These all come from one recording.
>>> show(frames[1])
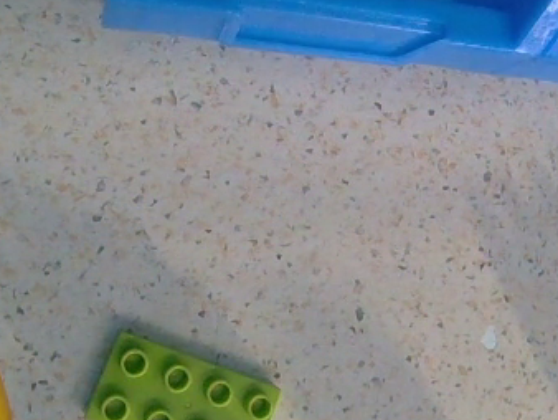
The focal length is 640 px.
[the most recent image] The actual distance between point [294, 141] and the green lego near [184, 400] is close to 10.6 cm.
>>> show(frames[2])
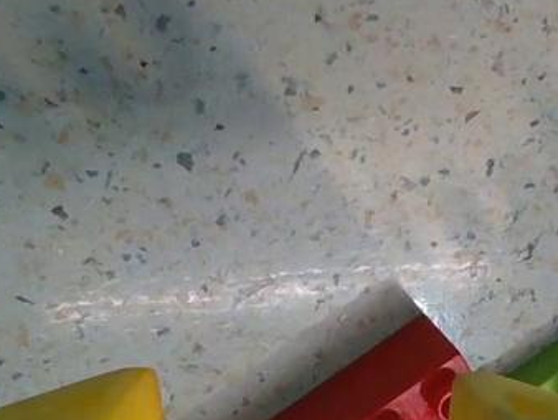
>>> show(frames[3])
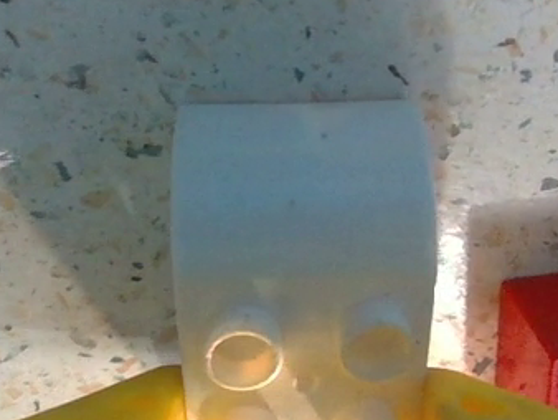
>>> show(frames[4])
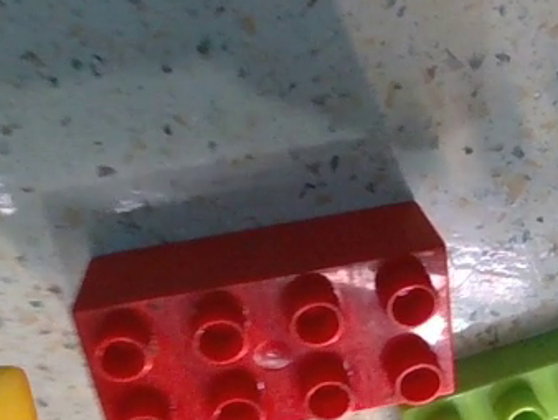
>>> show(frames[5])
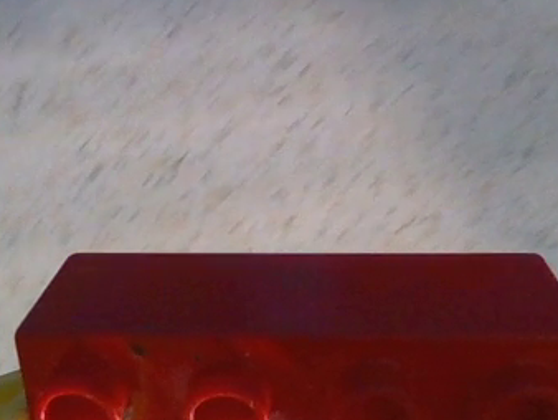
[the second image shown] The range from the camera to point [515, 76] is 14.8 cm.
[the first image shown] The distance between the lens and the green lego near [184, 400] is 23.1 cm.
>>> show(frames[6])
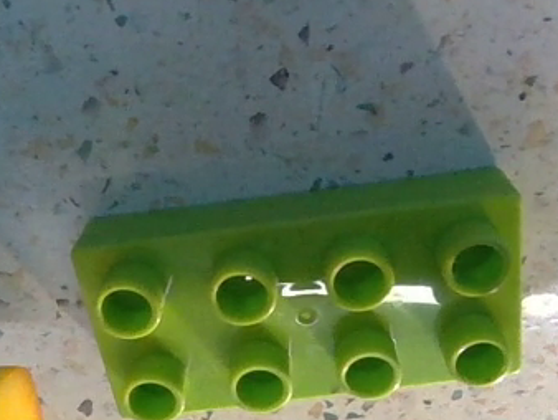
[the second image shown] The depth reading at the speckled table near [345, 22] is 13.5 cm.
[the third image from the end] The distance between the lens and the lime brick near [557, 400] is 13.5 cm.
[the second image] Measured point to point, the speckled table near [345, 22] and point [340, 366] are 8.4 cm apart.
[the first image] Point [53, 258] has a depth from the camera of 22.9 cm.
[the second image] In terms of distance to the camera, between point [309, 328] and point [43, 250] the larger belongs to point [309, 328].
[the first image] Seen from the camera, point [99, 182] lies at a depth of 23.4 cm.
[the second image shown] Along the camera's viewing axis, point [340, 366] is 16.3 cm out.
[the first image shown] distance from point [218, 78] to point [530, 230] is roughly 15.6 cm
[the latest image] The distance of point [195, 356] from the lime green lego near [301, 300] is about 1.8 cm.
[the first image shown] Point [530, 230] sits 29.0 cm from the camera.
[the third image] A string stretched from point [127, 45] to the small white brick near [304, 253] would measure 3.5 cm.
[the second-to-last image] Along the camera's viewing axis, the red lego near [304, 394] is 7.4 cm out.
